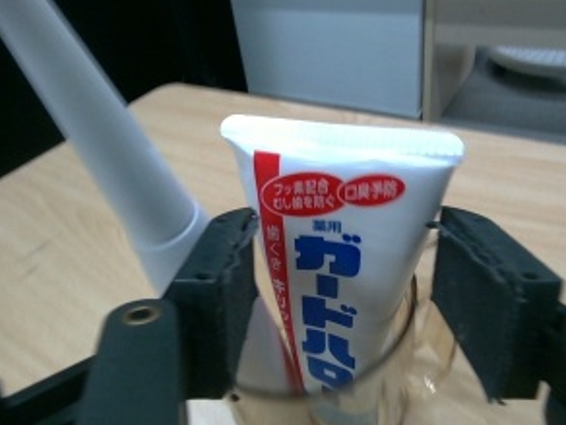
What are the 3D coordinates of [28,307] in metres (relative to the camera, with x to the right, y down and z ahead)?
(-0.176, 0.066, 0.301)

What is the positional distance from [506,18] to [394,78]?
360 mm

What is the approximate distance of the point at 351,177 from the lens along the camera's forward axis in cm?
8.8

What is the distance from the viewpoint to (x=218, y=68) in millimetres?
1545

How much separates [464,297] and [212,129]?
40.6 centimetres

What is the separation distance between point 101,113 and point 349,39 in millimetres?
1359

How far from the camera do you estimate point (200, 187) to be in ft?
1.236

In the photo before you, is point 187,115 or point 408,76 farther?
point 408,76

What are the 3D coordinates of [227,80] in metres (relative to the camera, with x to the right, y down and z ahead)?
(-0.203, -0.491, 1.585)

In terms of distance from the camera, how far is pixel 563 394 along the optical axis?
0.210 ft

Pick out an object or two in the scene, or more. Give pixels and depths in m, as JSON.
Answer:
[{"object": "white toothpaste tube", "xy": [340, 272], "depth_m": 0.104}, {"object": "white toothbrush handle", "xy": [94, 117], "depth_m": 0.118}]

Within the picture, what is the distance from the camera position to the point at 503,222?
280 mm

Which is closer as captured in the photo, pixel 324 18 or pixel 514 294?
pixel 514 294

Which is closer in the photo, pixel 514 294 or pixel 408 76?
pixel 514 294

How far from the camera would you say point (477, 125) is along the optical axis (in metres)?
1.368

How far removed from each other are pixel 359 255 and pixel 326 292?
0.061 ft

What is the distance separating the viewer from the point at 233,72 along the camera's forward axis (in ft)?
5.204

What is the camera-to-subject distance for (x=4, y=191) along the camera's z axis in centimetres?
43.3
